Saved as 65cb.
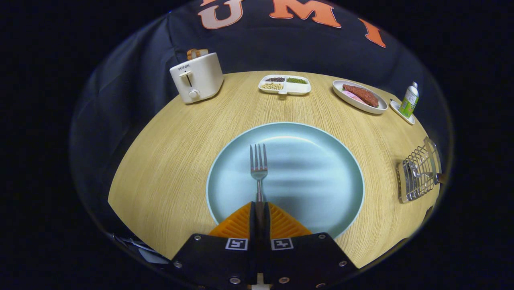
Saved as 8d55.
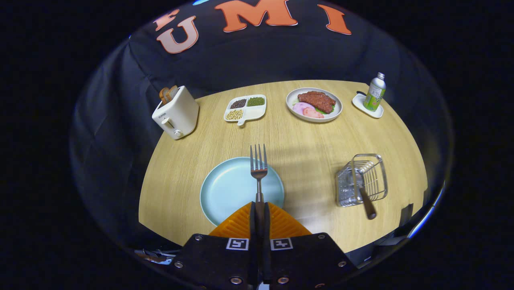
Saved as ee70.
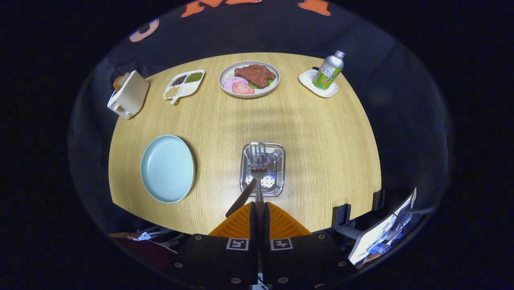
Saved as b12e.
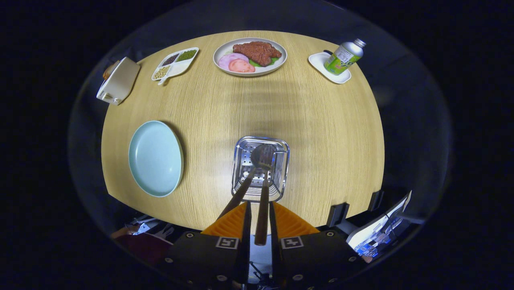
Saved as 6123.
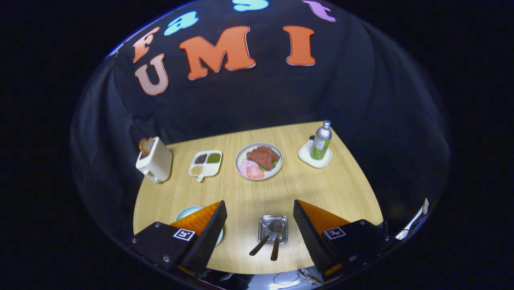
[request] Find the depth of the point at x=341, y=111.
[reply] 0.694 meters
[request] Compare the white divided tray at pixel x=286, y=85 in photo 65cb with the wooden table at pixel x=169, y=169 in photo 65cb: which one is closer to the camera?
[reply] The wooden table
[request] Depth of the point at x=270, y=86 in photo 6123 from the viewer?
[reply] 0.591 meters
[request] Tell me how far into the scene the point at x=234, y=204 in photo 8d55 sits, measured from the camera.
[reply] 0.276 meters
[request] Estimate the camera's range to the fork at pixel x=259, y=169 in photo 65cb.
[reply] 0.178 meters
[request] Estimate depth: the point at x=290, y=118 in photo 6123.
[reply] 0.746 meters
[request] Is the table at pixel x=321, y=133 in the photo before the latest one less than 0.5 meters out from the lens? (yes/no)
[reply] Yes
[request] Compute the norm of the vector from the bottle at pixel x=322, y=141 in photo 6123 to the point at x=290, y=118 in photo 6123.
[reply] 0.363 meters
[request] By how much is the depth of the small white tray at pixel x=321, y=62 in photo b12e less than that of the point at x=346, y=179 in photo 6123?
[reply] 0.149 meters
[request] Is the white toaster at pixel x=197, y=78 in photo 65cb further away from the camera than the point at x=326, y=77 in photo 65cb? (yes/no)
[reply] No
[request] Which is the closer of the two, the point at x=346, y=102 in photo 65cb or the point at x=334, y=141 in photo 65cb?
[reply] The point at x=334, y=141 in photo 65cb
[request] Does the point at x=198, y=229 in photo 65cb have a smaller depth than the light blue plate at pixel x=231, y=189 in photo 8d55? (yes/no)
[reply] Yes
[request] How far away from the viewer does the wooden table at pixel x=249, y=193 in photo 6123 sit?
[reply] 0.460 meters
